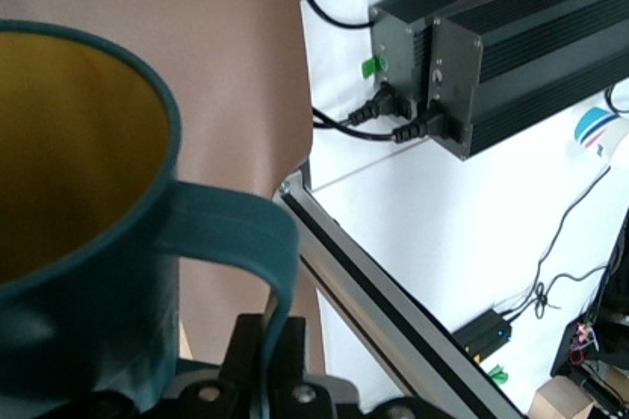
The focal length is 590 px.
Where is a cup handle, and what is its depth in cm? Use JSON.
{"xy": [239, 230], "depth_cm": 11.7}
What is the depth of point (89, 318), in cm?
10.4
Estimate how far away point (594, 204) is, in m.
1.010
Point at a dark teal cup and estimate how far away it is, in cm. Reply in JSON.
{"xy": [46, 303], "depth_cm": 9.5}
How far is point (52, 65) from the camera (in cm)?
14.3
